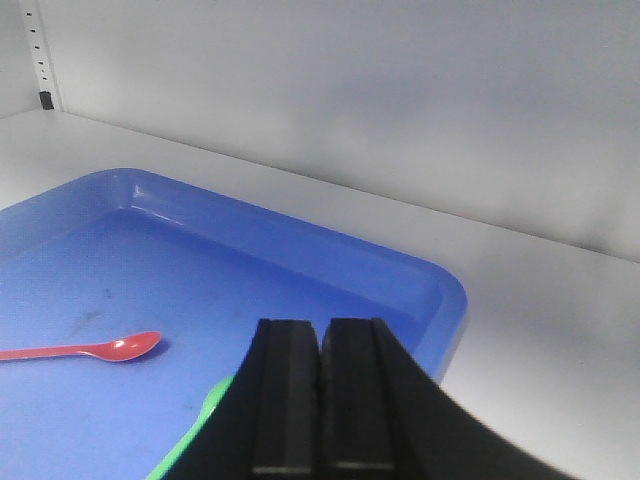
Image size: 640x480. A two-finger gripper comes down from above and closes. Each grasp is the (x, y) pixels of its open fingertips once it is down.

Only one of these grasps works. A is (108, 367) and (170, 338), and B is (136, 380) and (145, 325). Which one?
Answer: B

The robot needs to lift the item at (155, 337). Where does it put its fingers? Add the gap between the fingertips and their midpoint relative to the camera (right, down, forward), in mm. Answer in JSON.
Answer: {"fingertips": [[130, 379], [139, 327]], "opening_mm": 42, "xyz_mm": [-105, 73, 284]}

